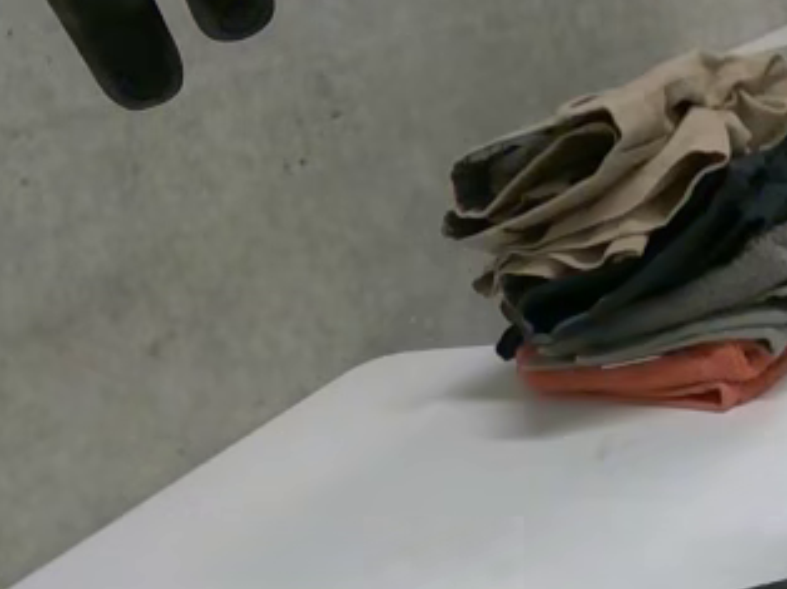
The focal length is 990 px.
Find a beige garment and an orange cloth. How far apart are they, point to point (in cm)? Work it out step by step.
Beige garment: pixel (627, 151), depth ≈ 59.8 cm
Orange cloth: pixel (720, 377), depth ≈ 62.4 cm
Gap across the image ≈ 15.1 cm
Depth gap = 62.4 − 59.8 = 2.6 cm
Total distance = √(gap across the image² + depth gap²) = √(15.1² + 2.6²) = 15.3 cm
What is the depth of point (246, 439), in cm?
87.2
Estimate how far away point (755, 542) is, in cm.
47.5
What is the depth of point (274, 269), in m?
0.93
